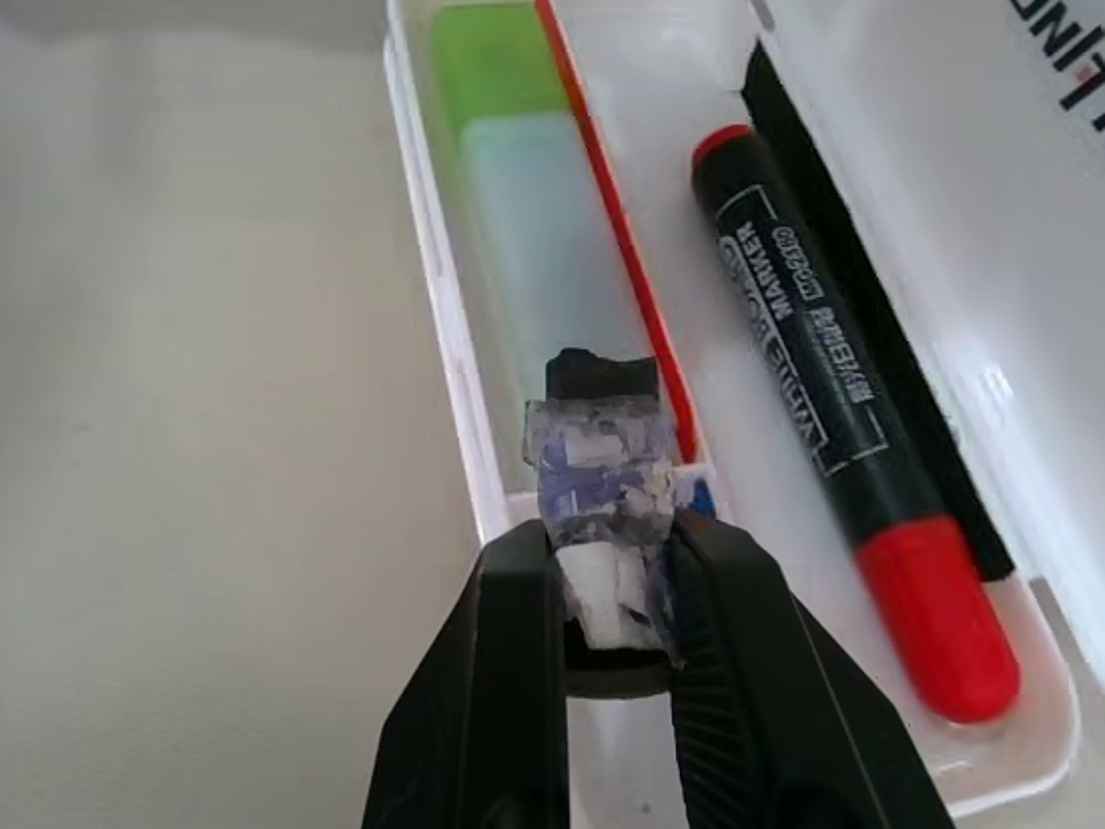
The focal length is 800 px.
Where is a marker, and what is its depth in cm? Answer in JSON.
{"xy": [909, 544], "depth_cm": 14.6}
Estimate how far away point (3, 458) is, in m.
0.150
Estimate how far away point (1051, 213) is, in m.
0.136
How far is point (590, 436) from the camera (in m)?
0.095
